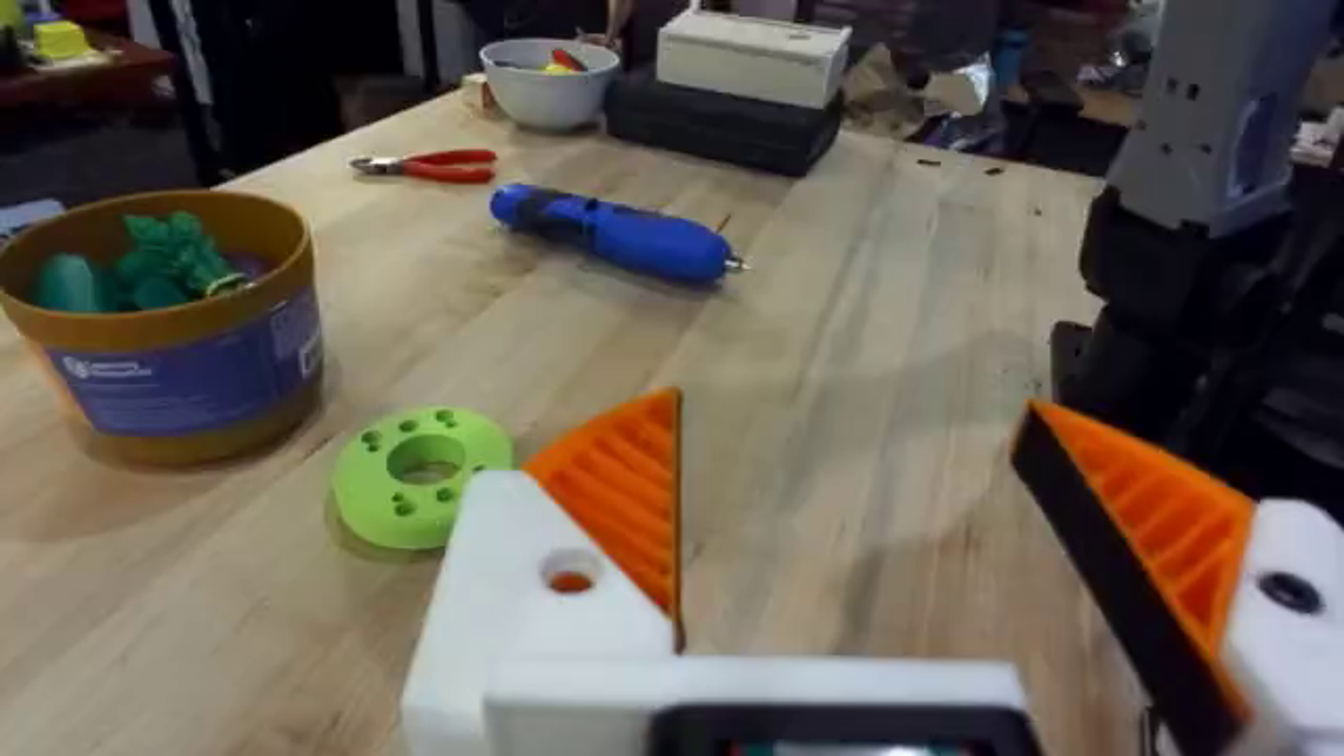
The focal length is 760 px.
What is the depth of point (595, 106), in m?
0.84
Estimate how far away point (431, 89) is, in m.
2.68
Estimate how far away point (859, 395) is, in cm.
48.9
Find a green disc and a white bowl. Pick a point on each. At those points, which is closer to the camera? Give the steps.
Green disc: at (408, 463), depth ≈ 39.6 cm
White bowl: at (549, 101), depth ≈ 80.7 cm
Compare the depths: 39.6 < 80.7
Closer to the camera: green disc
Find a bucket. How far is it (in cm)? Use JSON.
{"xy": [190, 379], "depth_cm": 35.7}
